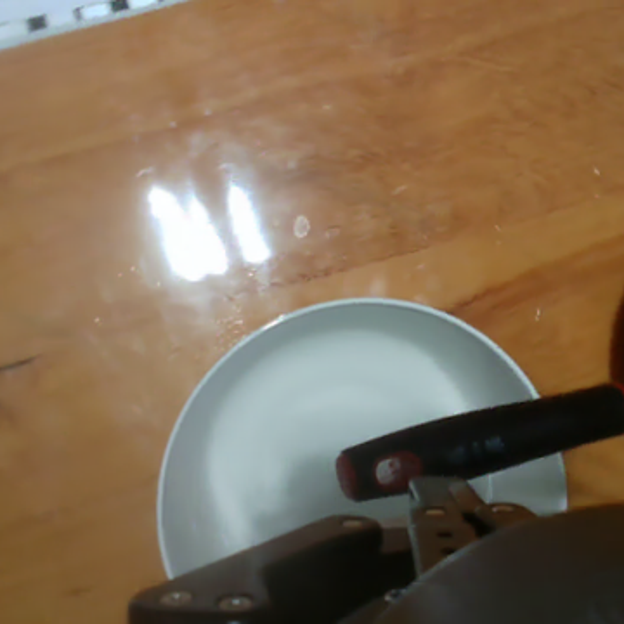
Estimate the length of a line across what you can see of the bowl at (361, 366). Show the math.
Physical size ≈ 16.6 cm
Edges: (163, 462), (518, 370)
Size in pixels = √((518 − 163)² + (462 − 370)²) = 367 px
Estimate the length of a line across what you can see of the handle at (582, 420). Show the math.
Physical size ≈ 2.1 cm
Edges: (576, 392), (588, 443)
Size in pixels = √((588 − 576)² + (443 − 392)²) = 52 px
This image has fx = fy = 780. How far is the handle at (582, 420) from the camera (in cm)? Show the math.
Depth = focal length × physical size ÷ size in pixels = 780 × 2.1 ÷ 52 = 31.5 cm
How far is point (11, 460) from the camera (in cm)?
42.3
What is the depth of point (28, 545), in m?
0.422
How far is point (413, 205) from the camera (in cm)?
43.8
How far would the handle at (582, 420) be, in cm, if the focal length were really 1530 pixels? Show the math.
Depth = focal length × physical size ÷ size in pixels = 1530 × 2.1 ÷ 52 = 61.8 cm
